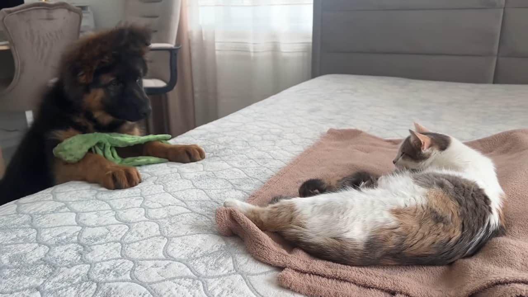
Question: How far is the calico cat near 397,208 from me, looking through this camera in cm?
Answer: 92.6 cm

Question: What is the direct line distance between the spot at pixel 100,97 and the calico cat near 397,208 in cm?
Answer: 79.6 cm

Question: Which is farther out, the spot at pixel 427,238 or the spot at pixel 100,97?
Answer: The spot at pixel 100,97

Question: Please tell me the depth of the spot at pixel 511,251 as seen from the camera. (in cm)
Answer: 90.6 cm

